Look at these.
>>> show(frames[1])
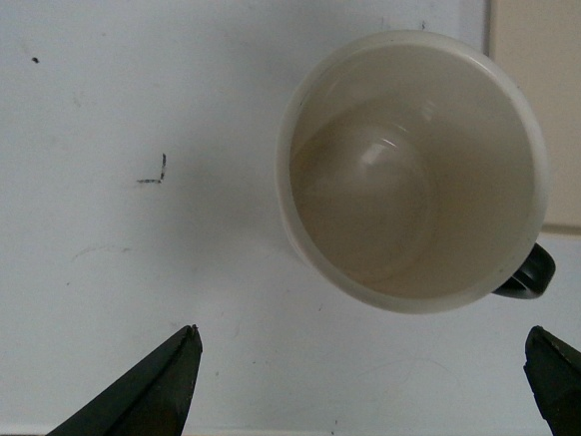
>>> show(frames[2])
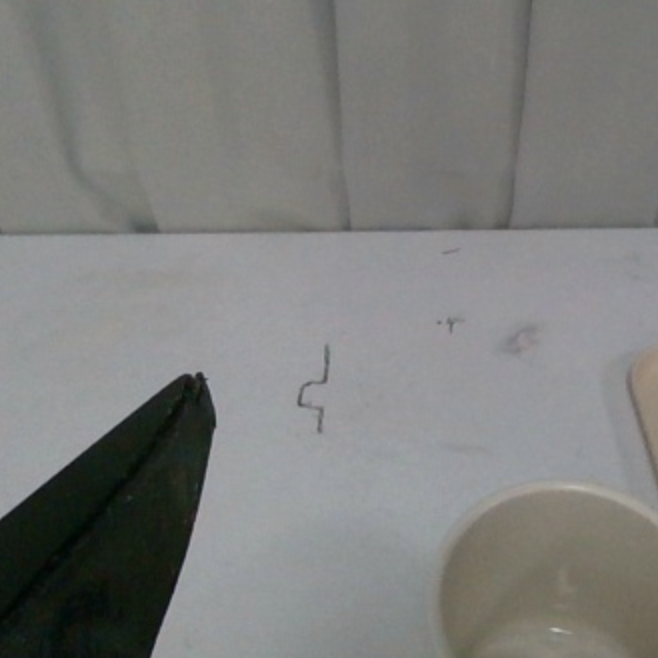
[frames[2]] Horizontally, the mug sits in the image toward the right.
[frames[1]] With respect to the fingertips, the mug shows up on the right side of the frame.
